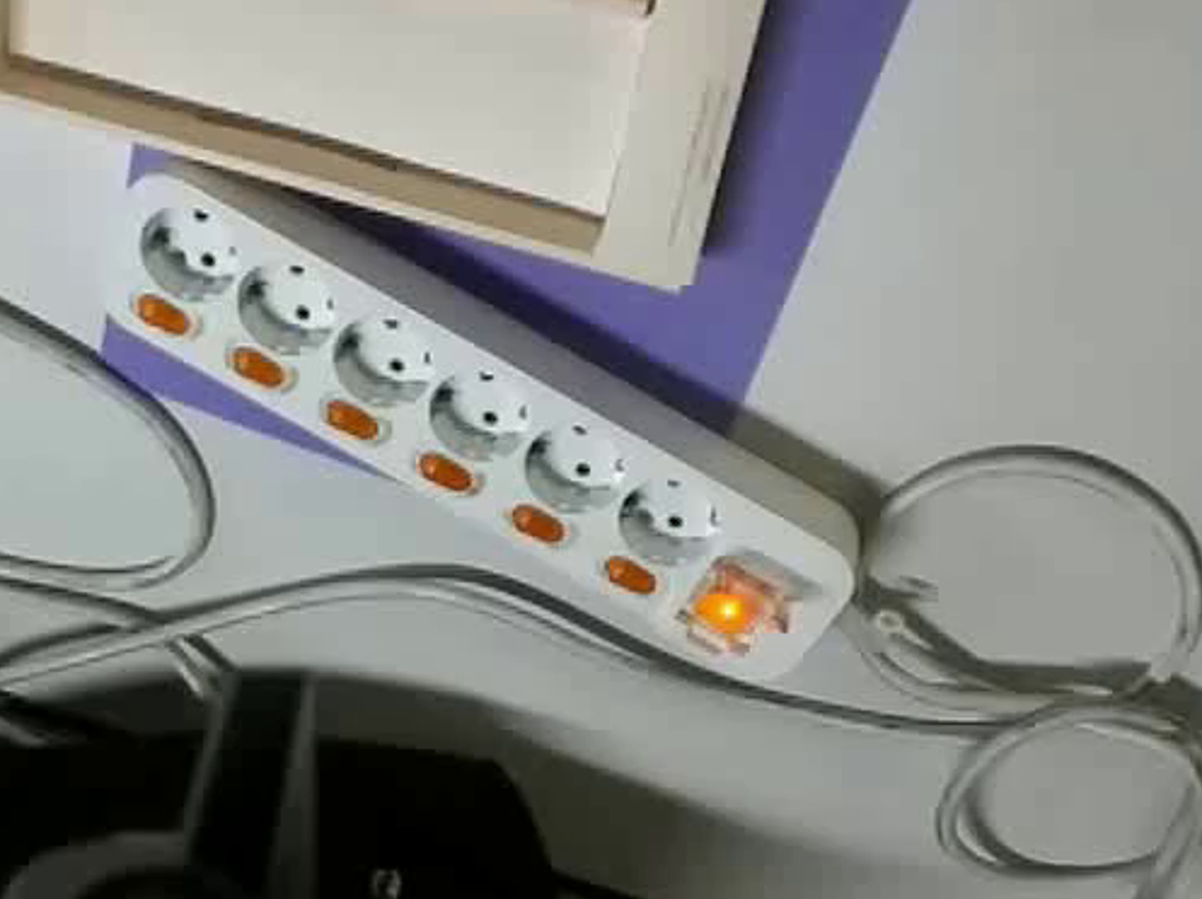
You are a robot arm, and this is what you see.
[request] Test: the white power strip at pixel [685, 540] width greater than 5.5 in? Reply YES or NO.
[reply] NO
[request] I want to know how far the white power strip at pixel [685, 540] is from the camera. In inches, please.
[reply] 27.6
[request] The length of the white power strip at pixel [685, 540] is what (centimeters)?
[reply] 31.3
